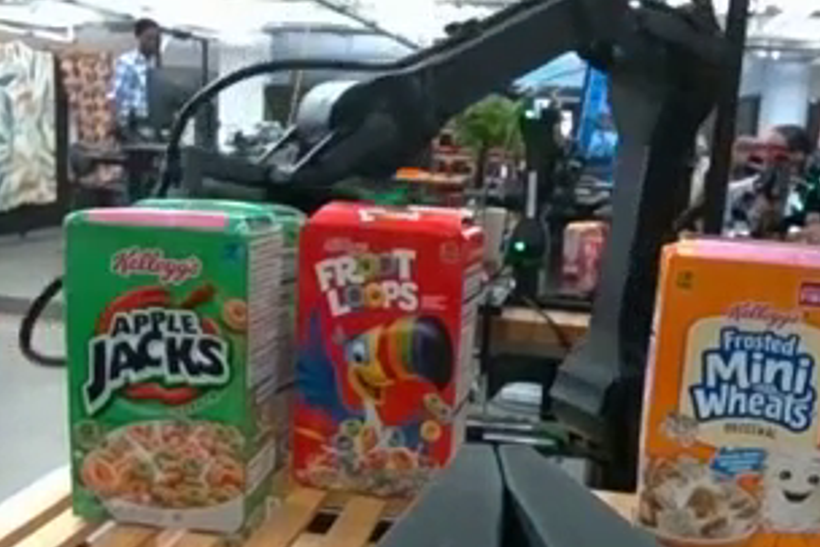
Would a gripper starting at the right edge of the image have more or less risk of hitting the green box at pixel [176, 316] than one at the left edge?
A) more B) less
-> B)
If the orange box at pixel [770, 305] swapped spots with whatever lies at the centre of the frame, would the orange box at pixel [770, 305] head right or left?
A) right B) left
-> B)
